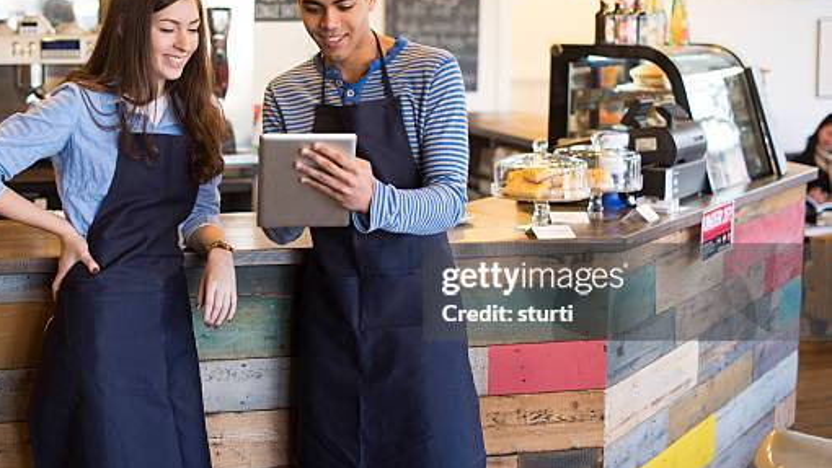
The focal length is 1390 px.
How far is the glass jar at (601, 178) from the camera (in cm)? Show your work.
Edge pixels: (583, 142), (621, 213)
Actual span: about 21.4 cm
Apparent span = sqrt((621 - 583)^2 + (213 - 142)^2) = 81 px
Depth = focal length * actual span / apparent span = 1390 * 21.4 / 81 = 367.2 cm
